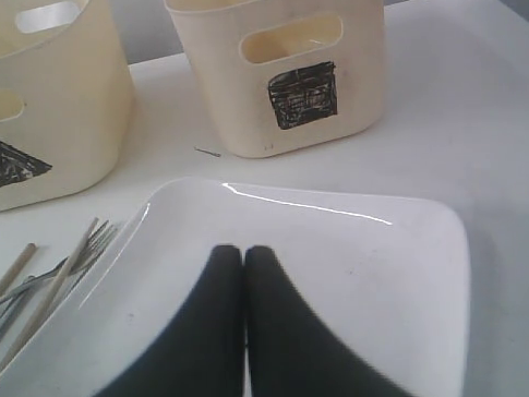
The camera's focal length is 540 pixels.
Operator: How far is the white plate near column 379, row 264 laterally from where the fingertips are? [centimetres]
Robot: 8.0 cm right
Operator: How far is the white plate beyond where the jaws currently end, along the gripper axis? [centimetres]
Robot: about 15.5 cm
